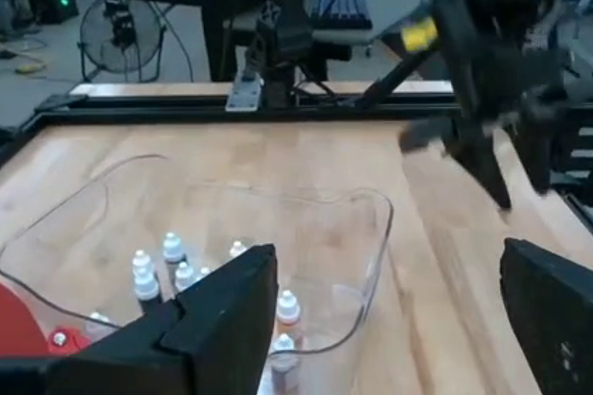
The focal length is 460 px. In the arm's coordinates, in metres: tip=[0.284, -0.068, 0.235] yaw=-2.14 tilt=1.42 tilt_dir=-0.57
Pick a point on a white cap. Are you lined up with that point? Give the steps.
White cap: at (287, 302)
Spot straight below the gripper: below the image
Error right in the image ~ -0.048 m
Error up in the image ~ 0.186 m
Image right, in the arm's axes = (cos(yaw), sin(yaw)) = (cos(-2.14), sin(-2.14)) = (-0.539, -0.842)
Image up, in the arm's axes = (-sin(yaw), cos(yaw)) = (0.842, -0.539)
Move = error right * image right + error up * image up = -0.048 * (-0.539, -0.842) + 0.186 * (0.842, -0.539) = (0.182, -0.060) m
Goal = tip + move = (0.284, -0.068) + (0.182, -0.060) = (0.466, -0.128) m
Length of the move = sqrt(0.182**2 + (-0.060)**2) = 0.192 m
Lined up (within 0.02 m)? 0.192 >= 0.02, so no
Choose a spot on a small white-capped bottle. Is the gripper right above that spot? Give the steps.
Small white-capped bottle: at (284, 360)
Spot straight below the gripper: below the image
Error right in the image ~ -0.047 m
Error up in the image ~ 0.156 m
Image right, in the arm's axes = (cos(yaw), sin(yaw)) = (cos(-2.14), sin(-2.14)) = (-0.539, -0.842)
Image up, in the arm's axes = (-sin(yaw), cos(yaw)) = (0.842, -0.539)
Move = error right * image right + error up * image up = -0.047 * (-0.539, -0.842) + 0.156 * (0.842, -0.539) = (0.157, -0.045) m
Goal = tip + move = (0.284, -0.068) + (0.157, -0.045) = (0.441, -0.113) m
Length of the move = sqrt(0.157**2 + (-0.045)**2) = 0.163 m
Lined up (within 0.02 m)? 0.163 >= 0.02, so no
